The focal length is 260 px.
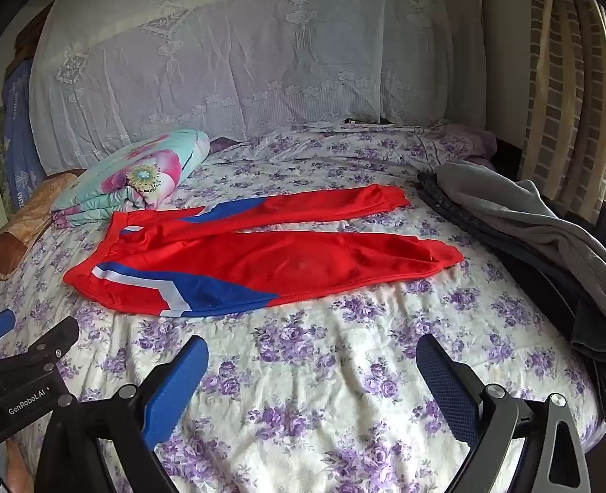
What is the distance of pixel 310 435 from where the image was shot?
0.177 metres

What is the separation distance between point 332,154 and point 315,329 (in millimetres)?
560

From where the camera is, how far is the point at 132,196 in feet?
1.625

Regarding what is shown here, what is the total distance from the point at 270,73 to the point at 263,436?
893 mm

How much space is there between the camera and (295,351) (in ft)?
0.845

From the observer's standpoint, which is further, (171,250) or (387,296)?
(171,250)

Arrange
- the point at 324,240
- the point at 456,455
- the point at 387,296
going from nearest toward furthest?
1. the point at 456,455
2. the point at 387,296
3. the point at 324,240

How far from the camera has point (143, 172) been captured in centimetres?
51.0

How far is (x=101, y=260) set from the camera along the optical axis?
0.364 metres

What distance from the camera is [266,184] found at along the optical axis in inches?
26.42

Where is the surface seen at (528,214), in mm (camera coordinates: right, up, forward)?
(389, 66, 321)

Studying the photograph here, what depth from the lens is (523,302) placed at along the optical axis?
11.27 inches

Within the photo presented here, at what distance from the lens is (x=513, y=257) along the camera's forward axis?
352 mm

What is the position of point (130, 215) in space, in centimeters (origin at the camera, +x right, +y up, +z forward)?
(-37.1, 7.3, 46.6)

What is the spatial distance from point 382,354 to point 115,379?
0.313 meters

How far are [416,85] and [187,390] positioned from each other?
933 millimetres

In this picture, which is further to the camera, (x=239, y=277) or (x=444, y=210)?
(x=444, y=210)

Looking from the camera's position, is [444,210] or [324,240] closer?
[324,240]

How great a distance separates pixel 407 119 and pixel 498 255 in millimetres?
563

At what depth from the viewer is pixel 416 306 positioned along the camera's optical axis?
0.308 meters

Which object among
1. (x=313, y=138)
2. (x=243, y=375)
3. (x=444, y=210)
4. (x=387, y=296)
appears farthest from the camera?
(x=313, y=138)

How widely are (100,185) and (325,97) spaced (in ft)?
2.256

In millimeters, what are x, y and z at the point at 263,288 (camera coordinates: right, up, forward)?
(-52, -54, 337)
